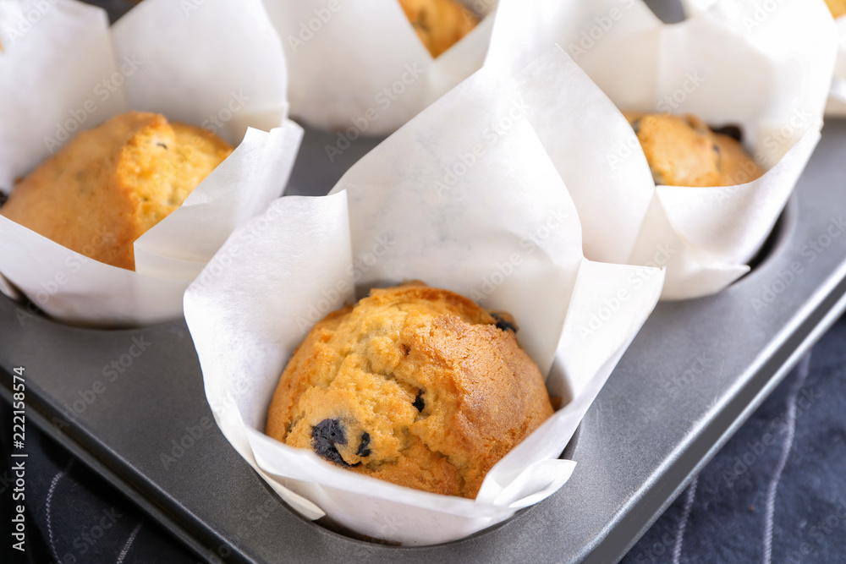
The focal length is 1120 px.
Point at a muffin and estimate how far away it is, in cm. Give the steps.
Position in the image: (410, 389)
Opposite edges: (276, 389), (547, 394)
Apparent size = √((547 - 276)² + (394 - 389)²) = 271 px
Real size ≈ 5.9 cm
Distance = focal length × real size / apparent size = 1120 × 5.9 / 271 = 24.4 cm
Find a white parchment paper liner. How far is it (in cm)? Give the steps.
Position in the image: (439, 249)
Opposite edges: (226, 435), (568, 198)
Apparent size = √((568 - 226)² + (435 - 198)²) = 416 px
Real size ≈ 9.2 cm
Distance = focal length × real size / apparent size = 1120 × 9.2 / 416 = 24.8 cm
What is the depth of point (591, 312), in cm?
23.9
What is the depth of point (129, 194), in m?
0.271
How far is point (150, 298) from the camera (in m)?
0.264
